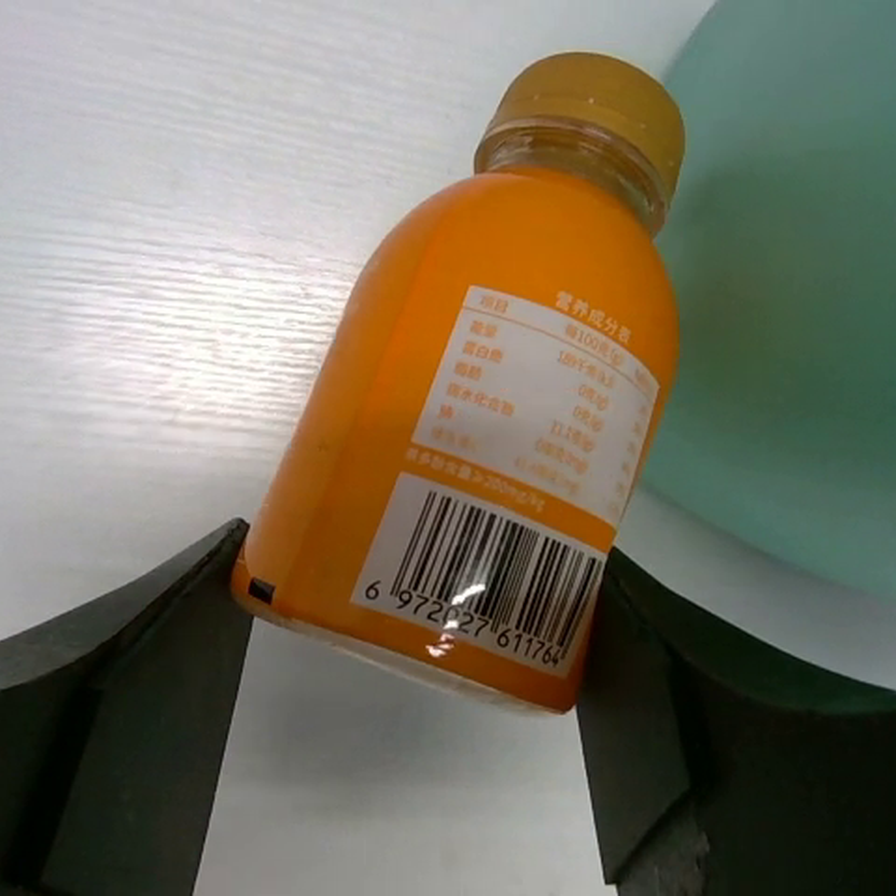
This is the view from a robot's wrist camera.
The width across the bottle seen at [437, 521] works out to 2.2 inches.
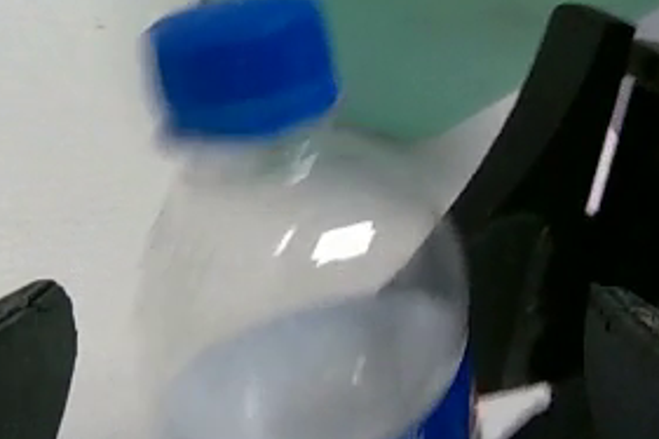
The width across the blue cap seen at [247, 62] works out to 1.1 inches.
